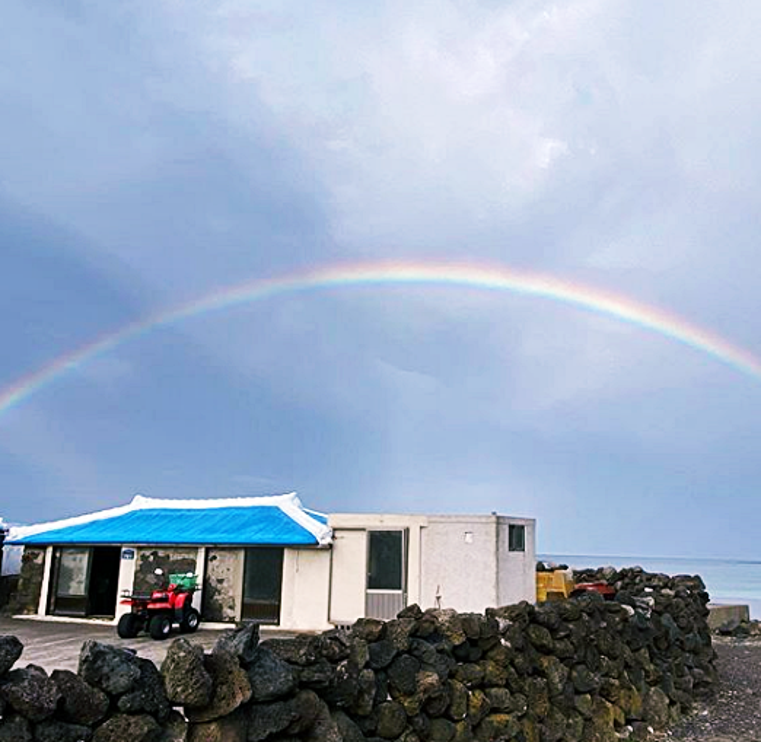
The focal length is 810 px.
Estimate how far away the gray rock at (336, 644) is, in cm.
686.3
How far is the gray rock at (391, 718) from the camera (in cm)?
719.5
